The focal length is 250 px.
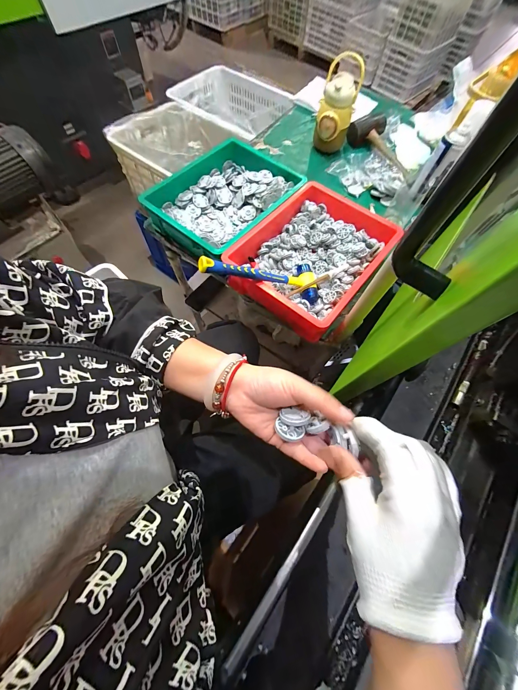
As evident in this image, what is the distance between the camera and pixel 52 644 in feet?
0.367

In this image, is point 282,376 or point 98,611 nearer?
point 98,611

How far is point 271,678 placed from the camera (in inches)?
13.00

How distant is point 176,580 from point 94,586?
80 mm

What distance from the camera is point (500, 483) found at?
1.415 feet

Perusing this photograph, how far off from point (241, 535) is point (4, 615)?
2.468 ft

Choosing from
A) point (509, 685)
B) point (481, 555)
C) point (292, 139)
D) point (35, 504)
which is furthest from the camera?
point (292, 139)

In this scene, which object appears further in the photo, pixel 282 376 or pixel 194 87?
pixel 194 87

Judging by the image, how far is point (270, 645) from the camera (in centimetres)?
33.6

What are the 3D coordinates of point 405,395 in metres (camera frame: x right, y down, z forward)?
(0.280, 0.097, 0.486)

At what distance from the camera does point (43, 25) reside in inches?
51.33

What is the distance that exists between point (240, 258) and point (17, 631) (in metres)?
0.557

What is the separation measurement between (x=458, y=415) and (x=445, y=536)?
0.408 m

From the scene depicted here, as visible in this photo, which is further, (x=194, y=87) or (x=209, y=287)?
(x=194, y=87)

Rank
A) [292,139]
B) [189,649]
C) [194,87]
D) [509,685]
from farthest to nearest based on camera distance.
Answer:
1. [194,87]
2. [292,139]
3. [509,685]
4. [189,649]

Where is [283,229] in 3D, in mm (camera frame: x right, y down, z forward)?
(63, -298, 652)

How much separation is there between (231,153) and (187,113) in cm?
55.8

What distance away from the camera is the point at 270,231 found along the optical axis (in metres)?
0.619

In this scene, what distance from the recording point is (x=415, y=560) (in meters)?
0.149

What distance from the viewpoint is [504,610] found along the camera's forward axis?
0.264 metres

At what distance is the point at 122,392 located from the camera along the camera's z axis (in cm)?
22.0

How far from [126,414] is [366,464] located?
21.3 centimetres

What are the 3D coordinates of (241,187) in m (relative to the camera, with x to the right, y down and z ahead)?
(-0.048, -0.420, 0.678)
